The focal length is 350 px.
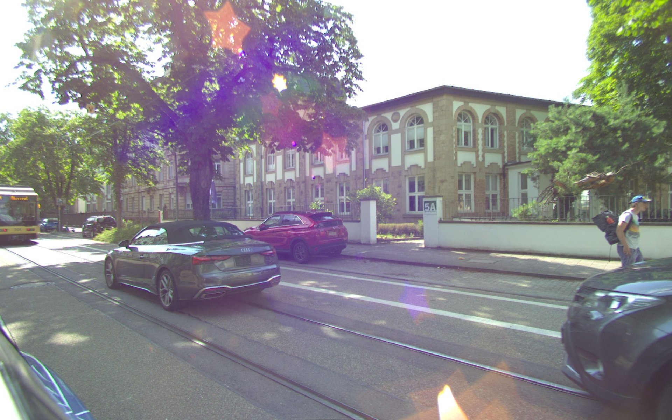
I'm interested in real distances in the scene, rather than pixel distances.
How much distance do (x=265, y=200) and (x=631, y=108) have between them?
23.8 m

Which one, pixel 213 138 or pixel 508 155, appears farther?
pixel 508 155

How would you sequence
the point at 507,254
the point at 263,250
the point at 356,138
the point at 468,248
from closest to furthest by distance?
1. the point at 263,250
2. the point at 507,254
3. the point at 468,248
4. the point at 356,138

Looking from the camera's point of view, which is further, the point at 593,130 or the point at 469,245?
the point at 593,130

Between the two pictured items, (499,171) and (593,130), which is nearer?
(593,130)

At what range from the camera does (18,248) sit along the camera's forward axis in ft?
60.2

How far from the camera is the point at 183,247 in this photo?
5565 millimetres

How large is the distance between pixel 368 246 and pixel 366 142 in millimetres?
9874

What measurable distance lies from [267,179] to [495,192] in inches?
692

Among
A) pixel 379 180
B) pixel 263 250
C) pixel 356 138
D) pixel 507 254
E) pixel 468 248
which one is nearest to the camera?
pixel 263 250

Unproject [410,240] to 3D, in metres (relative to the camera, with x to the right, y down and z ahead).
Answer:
(3.71, 1.43, 16.19)

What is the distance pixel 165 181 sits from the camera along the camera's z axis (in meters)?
42.6

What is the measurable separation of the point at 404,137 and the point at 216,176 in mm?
11007

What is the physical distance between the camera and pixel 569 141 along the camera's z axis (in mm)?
13821

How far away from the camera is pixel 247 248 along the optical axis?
5.24m

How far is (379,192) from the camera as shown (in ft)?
52.0

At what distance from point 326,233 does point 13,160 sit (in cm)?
3926

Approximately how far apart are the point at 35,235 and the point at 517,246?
2514cm

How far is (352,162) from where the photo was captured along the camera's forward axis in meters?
23.4

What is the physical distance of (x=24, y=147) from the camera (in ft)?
110

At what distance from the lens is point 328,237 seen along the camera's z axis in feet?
36.2

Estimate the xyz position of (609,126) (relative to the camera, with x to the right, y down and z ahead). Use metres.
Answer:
(11.29, -3.22, 14.15)

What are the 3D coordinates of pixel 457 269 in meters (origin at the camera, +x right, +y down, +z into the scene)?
(3.44, 1.60, 9.42)
